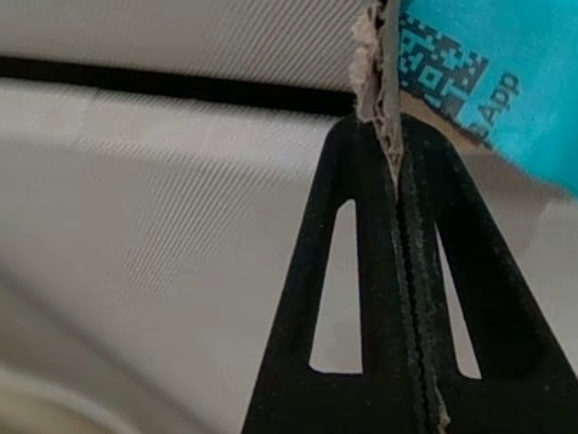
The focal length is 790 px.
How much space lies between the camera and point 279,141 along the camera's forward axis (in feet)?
0.617

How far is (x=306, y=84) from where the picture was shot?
0.567 ft

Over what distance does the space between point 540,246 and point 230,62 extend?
0.274ft

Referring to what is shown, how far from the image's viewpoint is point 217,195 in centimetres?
20.8

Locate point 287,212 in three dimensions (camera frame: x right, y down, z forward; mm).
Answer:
(0, -1, 207)

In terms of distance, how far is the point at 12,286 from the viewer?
1.075 feet

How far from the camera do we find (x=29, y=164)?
21.9 centimetres

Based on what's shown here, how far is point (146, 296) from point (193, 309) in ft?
0.060

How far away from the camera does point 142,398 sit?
0.460 m

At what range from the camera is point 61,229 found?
0.258 meters

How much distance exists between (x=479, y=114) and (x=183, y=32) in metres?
0.075

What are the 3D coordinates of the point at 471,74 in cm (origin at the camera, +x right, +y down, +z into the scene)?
(2.7, -2.1, 11.4)

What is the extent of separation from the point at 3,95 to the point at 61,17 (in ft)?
0.154

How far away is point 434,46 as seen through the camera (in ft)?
0.380

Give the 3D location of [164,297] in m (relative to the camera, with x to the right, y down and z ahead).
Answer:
(-0.046, 0.029, 0.296)

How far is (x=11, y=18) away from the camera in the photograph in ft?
0.579
